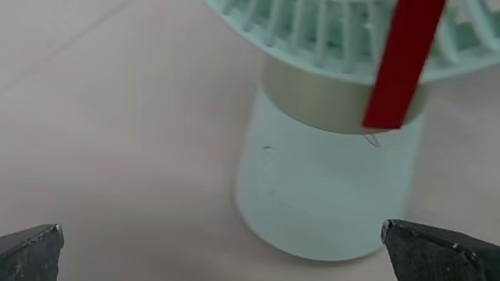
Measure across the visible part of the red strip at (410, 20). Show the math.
Real span ≈ 1.1 cm
Edge pixels: (392, 14), (436, 29)
Span in pixels = √((436 − 392)² + (29 − 14)²) = 46 px
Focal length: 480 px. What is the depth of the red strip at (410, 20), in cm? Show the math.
Depth = focal length × real span / span in pixels = 480 × 1.1 / 46 = 11.5 cm
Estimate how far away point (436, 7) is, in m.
0.105
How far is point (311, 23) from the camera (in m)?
0.137
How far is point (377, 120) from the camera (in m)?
0.133
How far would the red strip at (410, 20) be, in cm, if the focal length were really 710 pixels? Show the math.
Depth = focal length × real span / span in pixels = 710 × 1.1 / 46 = 17.0 cm
